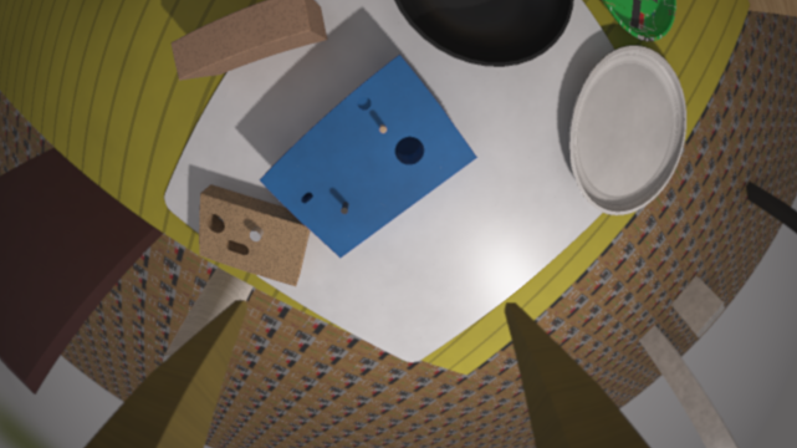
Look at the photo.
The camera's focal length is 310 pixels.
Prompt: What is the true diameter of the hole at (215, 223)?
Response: 2.0 centimetres

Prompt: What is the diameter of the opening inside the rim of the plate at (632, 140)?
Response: 17.3 centimetres

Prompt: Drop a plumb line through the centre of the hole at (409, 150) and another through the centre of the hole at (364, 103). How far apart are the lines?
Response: 4.7 centimetres

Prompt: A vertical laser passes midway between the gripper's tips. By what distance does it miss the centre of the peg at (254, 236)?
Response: 12.0 centimetres

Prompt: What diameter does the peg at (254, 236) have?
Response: 1.0 centimetres

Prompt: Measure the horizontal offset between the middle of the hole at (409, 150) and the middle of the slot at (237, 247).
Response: 18.3 centimetres

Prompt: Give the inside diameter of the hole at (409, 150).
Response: 2.2 centimetres

